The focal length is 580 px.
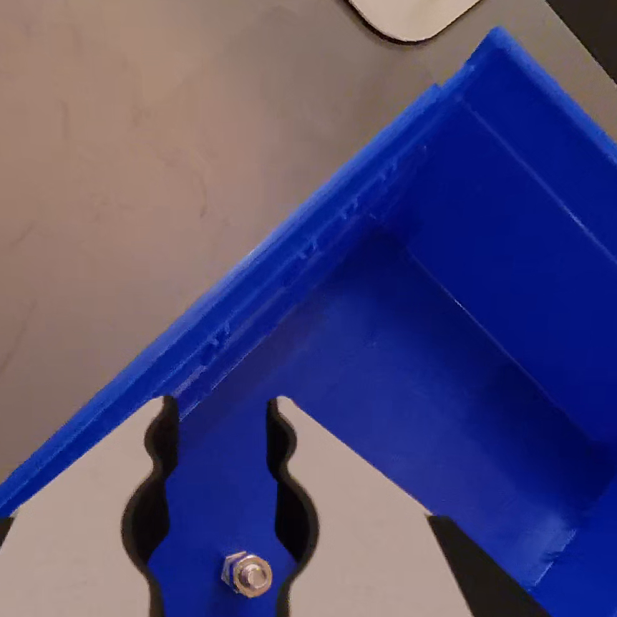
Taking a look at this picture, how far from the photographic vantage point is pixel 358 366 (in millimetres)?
296

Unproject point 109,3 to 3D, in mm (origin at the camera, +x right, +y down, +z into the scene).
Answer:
(-104, -145, 328)

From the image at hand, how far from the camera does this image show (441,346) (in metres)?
0.314

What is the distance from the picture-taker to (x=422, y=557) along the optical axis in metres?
0.083

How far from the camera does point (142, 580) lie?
0.234 feet

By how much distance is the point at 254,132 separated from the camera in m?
0.327

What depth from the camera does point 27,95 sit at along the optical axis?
29.6 centimetres

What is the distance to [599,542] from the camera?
283 millimetres

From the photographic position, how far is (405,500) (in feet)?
0.316

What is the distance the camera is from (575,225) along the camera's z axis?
0.865ft
